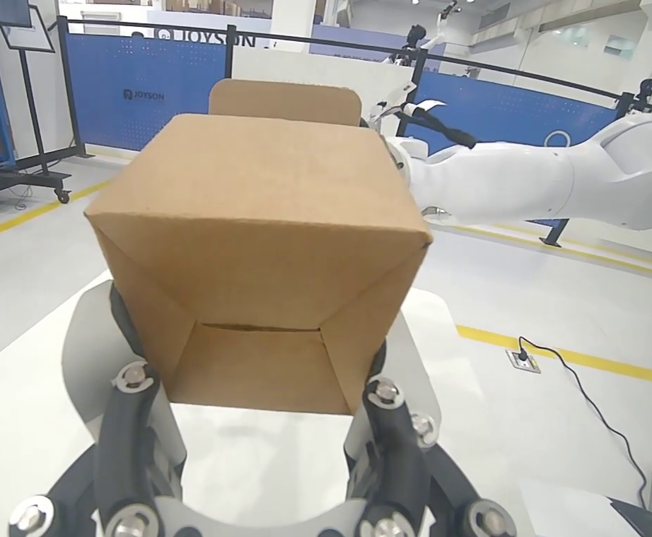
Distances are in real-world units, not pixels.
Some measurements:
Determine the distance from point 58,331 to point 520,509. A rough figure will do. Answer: about 559 millimeters
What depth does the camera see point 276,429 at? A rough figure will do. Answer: about 336 millimeters
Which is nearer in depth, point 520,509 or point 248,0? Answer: point 520,509
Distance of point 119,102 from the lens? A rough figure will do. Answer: about 2873 millimeters
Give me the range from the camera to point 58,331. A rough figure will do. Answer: about 365 millimeters
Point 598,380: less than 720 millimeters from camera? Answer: no
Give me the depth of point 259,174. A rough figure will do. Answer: about 96 millimeters
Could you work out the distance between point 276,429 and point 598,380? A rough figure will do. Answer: about 1851 millimeters
